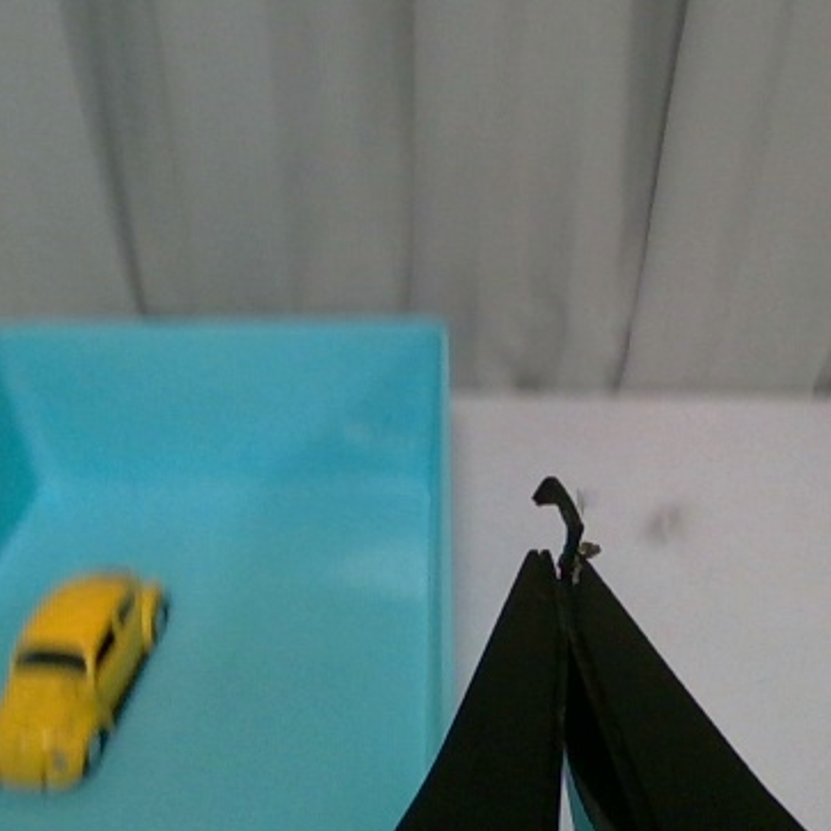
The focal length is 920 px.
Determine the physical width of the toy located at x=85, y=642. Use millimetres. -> 47 mm
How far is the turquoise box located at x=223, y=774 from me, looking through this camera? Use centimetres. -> 36.4 cm
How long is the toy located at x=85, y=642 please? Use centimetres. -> 9.6 cm
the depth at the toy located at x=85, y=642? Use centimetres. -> 36.9 cm
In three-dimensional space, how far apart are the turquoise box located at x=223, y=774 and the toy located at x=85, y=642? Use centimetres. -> 7.7 cm
